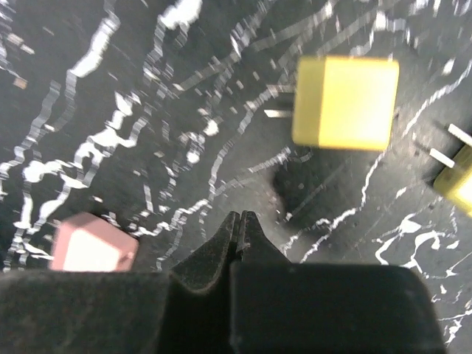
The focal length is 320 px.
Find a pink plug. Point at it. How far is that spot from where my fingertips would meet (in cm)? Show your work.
Where the fingertips would meet: at (240, 218), depth ≈ 14.9 cm
Pink plug: at (94, 243), depth ≈ 20.2 cm
Ahead = object depth - fingertip depth = 20.2 - 14.9 = 5.3 cm
Right of the fingertips ≈ -9.6 cm
Down from the fingertips ≈ 2.2 cm
Total distance = √(ahead² + right² + down²) = √(5.3² + (-9.6)² + 2.2²) = 11.2 cm
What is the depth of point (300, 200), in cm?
18.6
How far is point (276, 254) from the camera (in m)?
0.092
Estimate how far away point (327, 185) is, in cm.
18.0
